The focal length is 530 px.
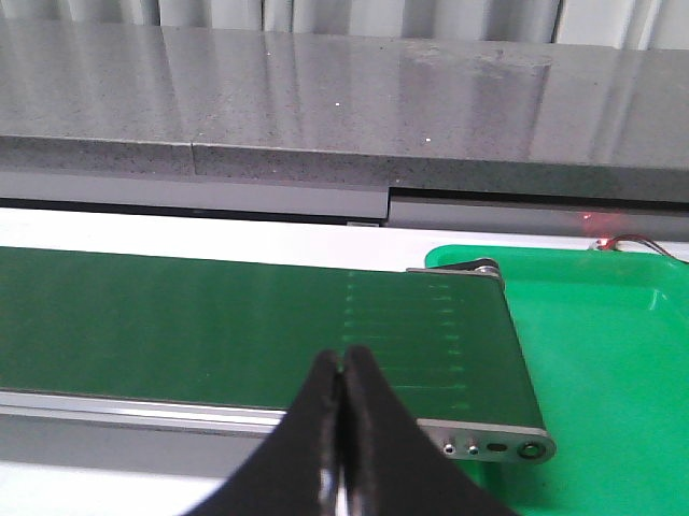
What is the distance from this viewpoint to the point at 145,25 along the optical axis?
1101 mm

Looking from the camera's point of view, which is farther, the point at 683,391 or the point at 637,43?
the point at 637,43

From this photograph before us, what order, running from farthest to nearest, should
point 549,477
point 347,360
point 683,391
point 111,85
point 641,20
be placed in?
point 641,20, point 111,85, point 683,391, point 549,477, point 347,360

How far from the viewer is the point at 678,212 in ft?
1.982

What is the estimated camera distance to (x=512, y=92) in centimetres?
78.6

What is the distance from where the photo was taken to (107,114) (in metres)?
0.657

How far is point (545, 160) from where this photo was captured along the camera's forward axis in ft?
1.890

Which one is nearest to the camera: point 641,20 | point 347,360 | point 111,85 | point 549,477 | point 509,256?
point 347,360

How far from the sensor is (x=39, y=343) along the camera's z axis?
0.355m

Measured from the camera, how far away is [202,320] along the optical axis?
0.379 meters

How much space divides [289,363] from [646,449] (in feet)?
0.844

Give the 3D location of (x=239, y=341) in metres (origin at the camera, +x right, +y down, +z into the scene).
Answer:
(-0.069, 0.066, 0.363)

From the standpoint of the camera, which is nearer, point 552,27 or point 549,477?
point 549,477

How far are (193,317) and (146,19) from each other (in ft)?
3.076

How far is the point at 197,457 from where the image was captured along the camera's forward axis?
1.181ft

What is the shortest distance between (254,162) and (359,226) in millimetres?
143

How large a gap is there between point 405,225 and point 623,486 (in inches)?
14.05

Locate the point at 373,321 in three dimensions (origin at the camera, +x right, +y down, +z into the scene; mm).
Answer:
(23, 55, 383)

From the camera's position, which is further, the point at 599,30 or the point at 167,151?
the point at 599,30

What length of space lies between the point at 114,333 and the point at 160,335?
0.104ft

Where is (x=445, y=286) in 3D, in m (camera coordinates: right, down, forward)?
(0.083, 0.032, 0.420)

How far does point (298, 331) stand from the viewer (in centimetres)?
37.2

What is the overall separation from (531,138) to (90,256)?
49.0 cm
